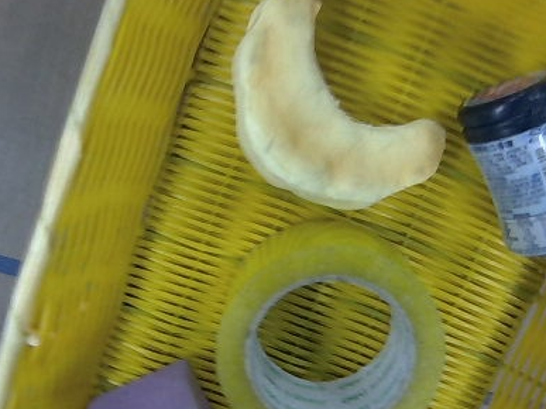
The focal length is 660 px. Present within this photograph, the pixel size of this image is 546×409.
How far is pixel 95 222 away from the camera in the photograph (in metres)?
0.31

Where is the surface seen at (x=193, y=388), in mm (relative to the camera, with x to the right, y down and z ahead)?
(-41, 95, 338)

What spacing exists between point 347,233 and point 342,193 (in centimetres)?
2.8

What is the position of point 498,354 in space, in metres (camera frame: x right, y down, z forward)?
(0.126, 0.084, 0.365)

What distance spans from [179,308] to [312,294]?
7.3cm

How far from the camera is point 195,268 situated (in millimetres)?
354

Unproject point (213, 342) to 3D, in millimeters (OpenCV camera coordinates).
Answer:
(-33, 77, 364)

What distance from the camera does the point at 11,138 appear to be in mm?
348

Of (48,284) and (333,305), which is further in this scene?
(333,305)

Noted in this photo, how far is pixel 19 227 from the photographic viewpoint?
35.8cm

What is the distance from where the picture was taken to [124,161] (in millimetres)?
313

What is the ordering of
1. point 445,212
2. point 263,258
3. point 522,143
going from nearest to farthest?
point 522,143
point 263,258
point 445,212

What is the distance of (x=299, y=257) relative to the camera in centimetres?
30.3

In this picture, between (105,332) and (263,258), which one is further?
(105,332)

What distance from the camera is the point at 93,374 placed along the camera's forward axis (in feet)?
1.16

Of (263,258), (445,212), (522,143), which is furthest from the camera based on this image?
(445,212)

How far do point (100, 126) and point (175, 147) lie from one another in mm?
58

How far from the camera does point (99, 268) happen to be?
326 mm

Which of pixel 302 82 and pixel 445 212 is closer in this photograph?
pixel 302 82

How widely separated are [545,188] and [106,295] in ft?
0.72

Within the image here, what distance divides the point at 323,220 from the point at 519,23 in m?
0.14

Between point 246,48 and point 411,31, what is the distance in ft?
0.29

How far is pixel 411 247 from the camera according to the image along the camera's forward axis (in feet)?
1.16
